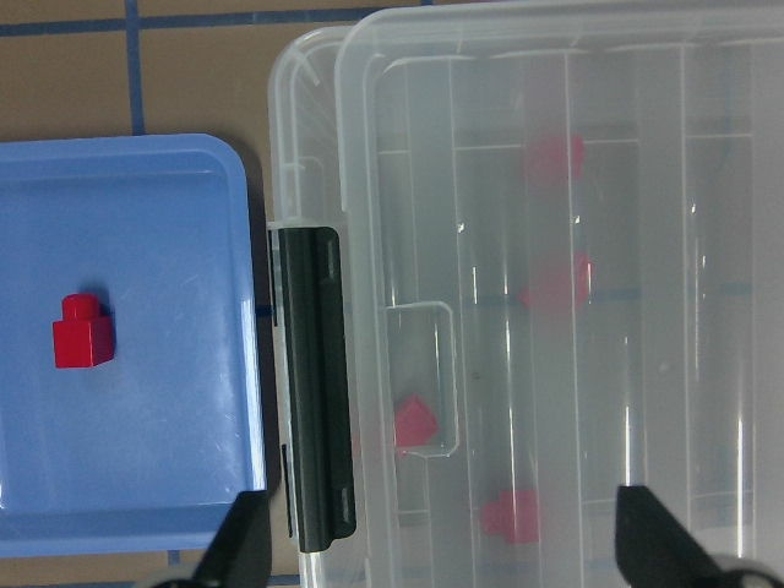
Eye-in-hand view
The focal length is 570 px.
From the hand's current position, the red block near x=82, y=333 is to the left.
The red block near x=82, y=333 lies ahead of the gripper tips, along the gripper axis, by 11.2in.
